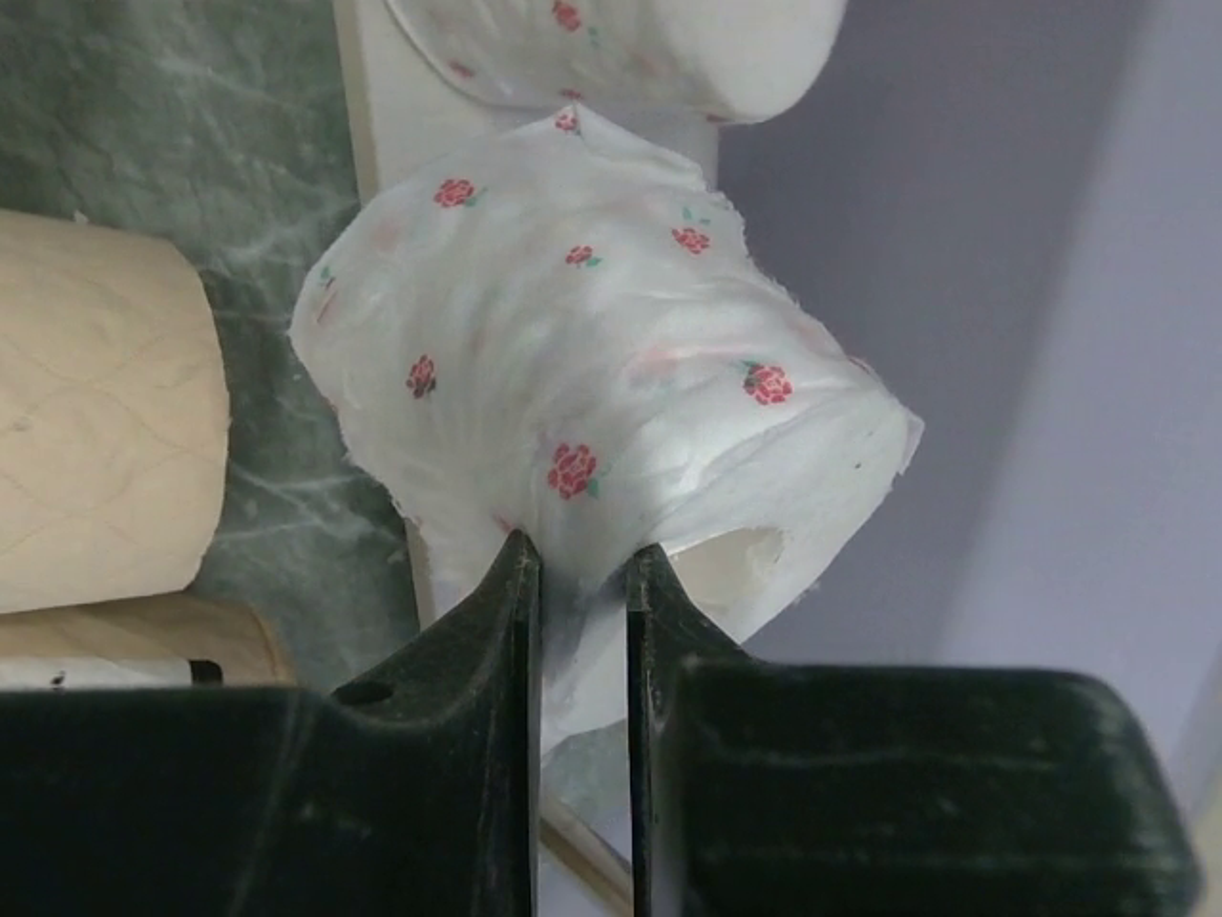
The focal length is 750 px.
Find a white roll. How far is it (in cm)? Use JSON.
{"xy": [548, 344], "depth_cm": 14.1}
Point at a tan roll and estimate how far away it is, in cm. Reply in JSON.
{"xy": [111, 377], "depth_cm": 18.6}
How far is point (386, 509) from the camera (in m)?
0.388
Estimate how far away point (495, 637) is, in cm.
8.8
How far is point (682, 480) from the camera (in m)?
0.125
